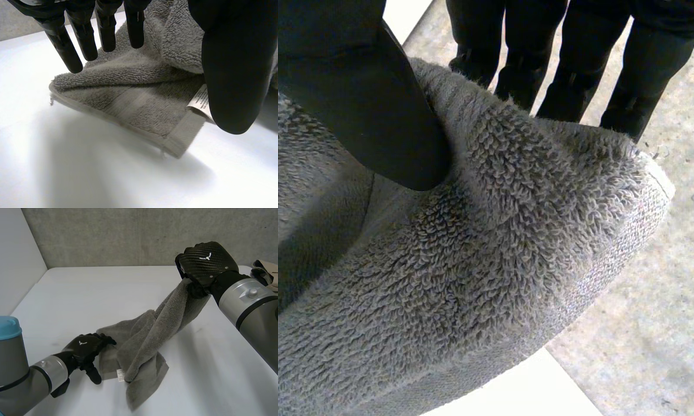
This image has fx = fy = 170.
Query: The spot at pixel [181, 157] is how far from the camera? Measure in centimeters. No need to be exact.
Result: 24 cm
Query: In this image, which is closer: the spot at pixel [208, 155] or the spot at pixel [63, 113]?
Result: the spot at pixel [208, 155]
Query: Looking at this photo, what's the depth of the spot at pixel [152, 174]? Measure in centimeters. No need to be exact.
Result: 22 cm
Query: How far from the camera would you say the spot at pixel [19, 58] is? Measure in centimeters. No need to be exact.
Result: 45 cm
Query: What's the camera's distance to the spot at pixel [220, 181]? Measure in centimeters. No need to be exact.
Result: 21 cm
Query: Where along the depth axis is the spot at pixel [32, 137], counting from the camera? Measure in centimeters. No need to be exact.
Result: 26 cm
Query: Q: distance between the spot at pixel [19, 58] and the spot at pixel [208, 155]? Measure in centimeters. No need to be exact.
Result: 50 cm
